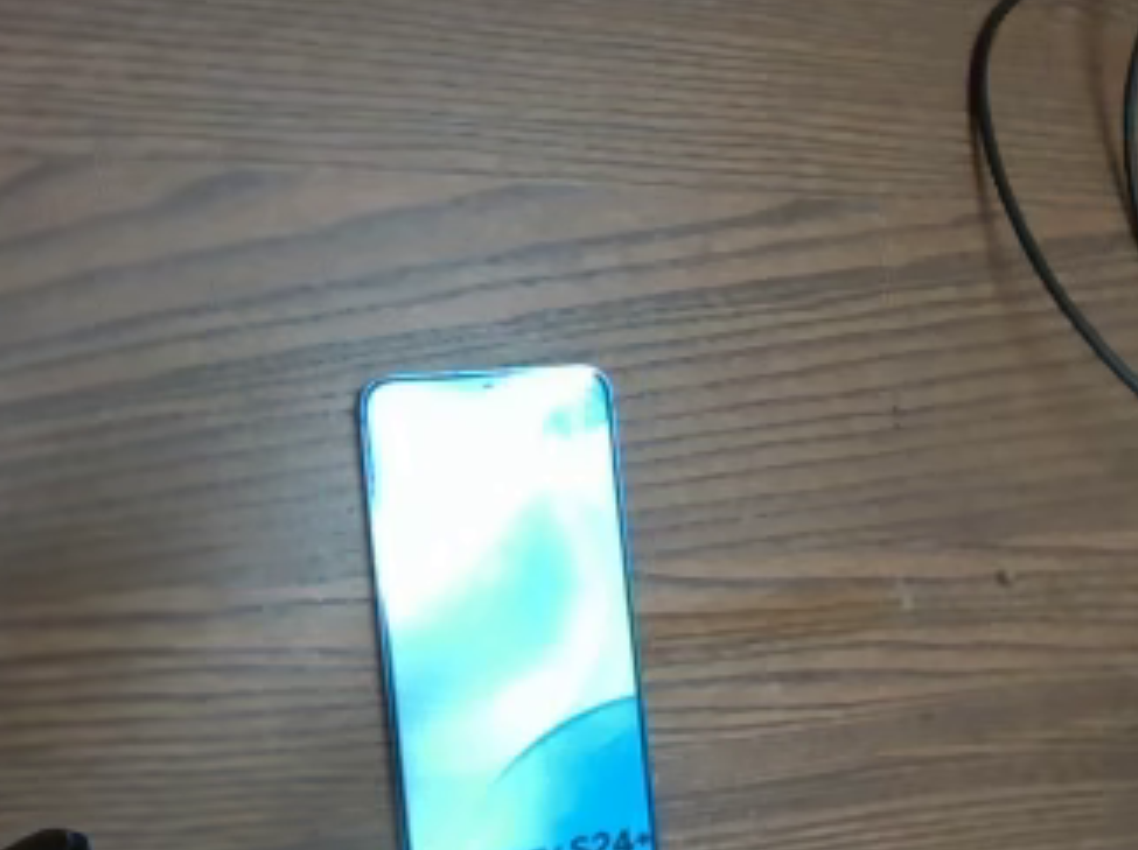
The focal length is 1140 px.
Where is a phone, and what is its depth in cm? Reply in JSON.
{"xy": [495, 466], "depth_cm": 33.8}
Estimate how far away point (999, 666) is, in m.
0.403
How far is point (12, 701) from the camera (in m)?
0.297
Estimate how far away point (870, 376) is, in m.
0.393
